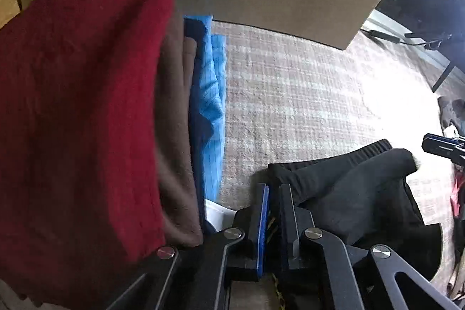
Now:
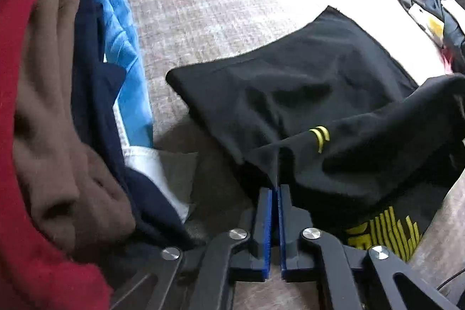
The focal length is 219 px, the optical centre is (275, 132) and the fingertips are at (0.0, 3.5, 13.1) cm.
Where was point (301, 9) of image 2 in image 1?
[359, 114]
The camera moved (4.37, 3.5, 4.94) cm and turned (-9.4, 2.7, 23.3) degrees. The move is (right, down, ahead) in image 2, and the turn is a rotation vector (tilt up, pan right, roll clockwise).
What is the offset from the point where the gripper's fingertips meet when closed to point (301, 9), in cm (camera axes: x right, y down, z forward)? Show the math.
Same point in image 1: (359, 114)
Lens distortion: too large to triangulate
Depth ≈ 23.2 cm
Right of the camera ≈ 3.1 cm
Down from the camera ≈ -14.7 cm
From the fingertips = (right, down, depth) - fingertips = (3.1, -14.7, 23.2) - (0.0, 3.5, 13.1) = (3.1, -18.2, 10.1) cm
Between the fingers? no
